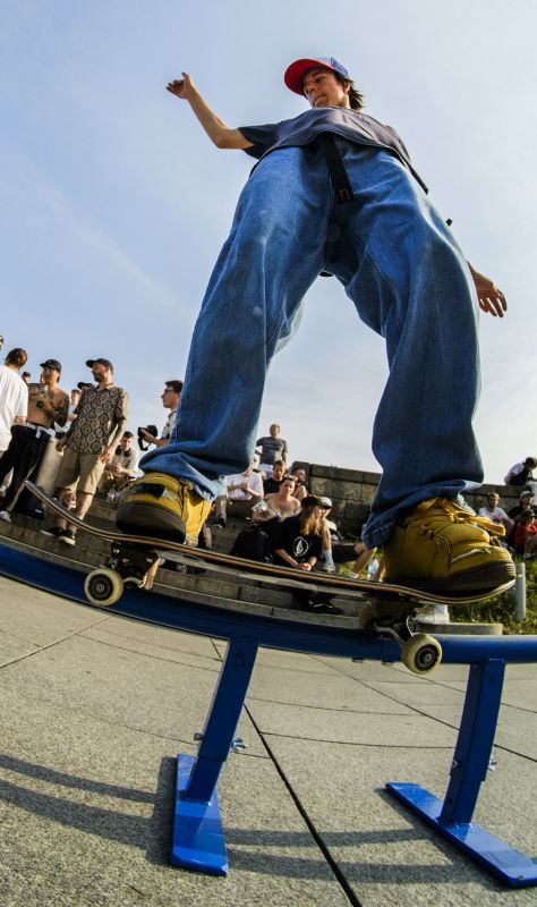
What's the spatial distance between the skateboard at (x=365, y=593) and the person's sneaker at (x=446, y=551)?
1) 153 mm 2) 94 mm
1) 153 mm
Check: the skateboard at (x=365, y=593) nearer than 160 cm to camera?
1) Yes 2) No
1) Yes
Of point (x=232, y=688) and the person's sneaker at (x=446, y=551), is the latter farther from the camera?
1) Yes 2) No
2) No
